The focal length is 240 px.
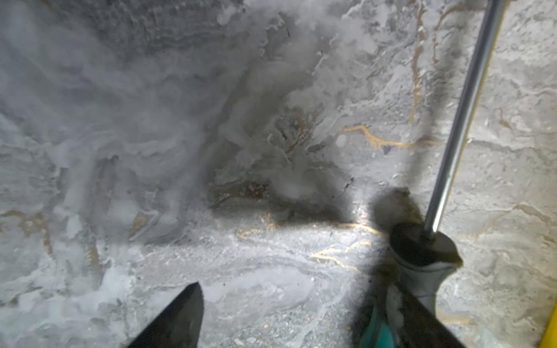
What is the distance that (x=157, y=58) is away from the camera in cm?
9.4

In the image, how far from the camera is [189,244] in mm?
120

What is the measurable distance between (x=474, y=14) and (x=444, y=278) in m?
0.098

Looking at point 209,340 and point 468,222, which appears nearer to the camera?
point 468,222

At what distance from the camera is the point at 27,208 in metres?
0.115

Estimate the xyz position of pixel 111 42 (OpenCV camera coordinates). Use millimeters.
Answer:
(-61, -45, 93)

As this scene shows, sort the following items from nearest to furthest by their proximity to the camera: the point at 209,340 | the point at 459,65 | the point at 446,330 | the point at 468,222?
1. the point at 446,330
2. the point at 459,65
3. the point at 468,222
4. the point at 209,340

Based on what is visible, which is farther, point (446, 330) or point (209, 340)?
point (209, 340)

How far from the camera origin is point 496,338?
139 mm

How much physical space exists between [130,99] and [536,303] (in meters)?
0.232

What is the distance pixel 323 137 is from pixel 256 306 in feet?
0.295

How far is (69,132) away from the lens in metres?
0.104

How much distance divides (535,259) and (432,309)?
2.99 inches

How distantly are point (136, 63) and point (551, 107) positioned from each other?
0.174m

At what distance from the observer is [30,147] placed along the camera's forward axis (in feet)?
0.349

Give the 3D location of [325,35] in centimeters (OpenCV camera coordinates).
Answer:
(1.8, -5.0, 9.0)

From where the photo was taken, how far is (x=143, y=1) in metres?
0.088

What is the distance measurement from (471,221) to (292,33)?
0.391ft

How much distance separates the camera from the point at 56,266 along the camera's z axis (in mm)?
124

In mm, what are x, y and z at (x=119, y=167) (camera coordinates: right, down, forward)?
(-66, -3, 108)

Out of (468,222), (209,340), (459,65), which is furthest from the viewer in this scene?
(209,340)

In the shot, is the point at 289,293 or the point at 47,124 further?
the point at 289,293

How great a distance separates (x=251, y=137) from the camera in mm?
103
